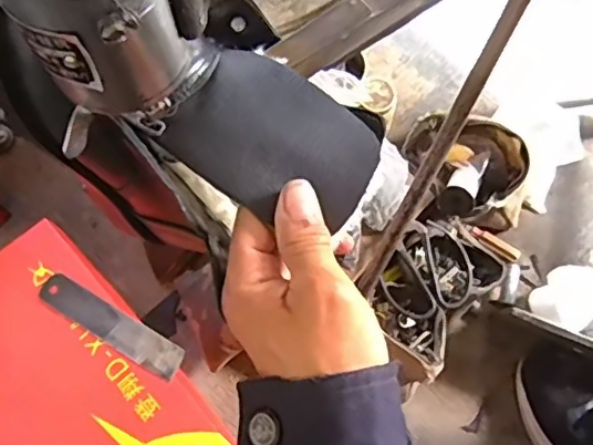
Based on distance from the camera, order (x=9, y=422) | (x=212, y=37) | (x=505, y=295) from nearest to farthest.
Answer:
(x=212, y=37), (x=9, y=422), (x=505, y=295)

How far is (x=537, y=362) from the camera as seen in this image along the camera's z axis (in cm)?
73.9

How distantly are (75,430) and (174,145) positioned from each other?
375 mm

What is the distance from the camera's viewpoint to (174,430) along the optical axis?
588mm

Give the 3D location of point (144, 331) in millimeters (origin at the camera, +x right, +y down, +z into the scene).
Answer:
(-148, 106, 616)

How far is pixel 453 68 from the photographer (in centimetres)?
89.5

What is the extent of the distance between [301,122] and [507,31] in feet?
0.790

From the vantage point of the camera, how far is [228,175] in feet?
1.070

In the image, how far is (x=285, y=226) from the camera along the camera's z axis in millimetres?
315

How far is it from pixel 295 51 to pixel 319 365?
0.174 m

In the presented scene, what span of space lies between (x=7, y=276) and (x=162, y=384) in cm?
19.1

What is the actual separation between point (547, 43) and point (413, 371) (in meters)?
0.510

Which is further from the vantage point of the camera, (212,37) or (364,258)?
(364,258)

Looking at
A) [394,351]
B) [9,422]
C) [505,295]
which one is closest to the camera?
[9,422]

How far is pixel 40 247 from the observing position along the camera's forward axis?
645 mm

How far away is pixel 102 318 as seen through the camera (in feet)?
2.026

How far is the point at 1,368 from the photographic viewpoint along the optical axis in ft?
1.978

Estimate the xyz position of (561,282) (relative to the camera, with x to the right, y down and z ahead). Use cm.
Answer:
(30.3, 6.9, 72.6)

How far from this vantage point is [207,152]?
1.069 ft

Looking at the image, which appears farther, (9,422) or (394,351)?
(394,351)

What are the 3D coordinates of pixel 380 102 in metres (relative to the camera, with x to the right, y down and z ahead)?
(0.101, -0.145, 0.765)

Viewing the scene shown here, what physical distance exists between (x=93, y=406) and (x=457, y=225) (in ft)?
1.418

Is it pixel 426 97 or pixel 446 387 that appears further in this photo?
pixel 426 97
